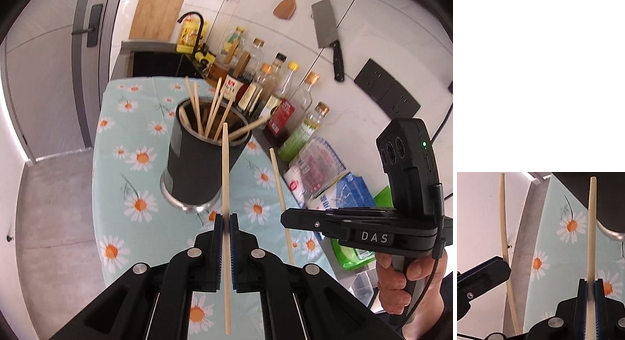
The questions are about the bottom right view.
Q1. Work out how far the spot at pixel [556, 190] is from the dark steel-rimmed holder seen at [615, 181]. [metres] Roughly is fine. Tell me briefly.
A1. roughly 0.25m

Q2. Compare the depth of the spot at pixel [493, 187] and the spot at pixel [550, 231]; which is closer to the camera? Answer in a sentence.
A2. I'd say the spot at pixel [550, 231].

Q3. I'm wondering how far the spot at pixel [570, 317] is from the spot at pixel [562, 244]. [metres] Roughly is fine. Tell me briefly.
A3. Approximately 0.27m.

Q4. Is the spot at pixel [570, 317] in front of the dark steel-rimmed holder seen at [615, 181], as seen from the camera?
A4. yes

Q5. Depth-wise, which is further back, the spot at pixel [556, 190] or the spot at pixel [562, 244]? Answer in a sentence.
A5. The spot at pixel [556, 190] is the farther one.

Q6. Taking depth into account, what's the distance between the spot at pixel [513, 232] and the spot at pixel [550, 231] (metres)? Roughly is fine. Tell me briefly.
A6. Roughly 1.40m in a straight line.

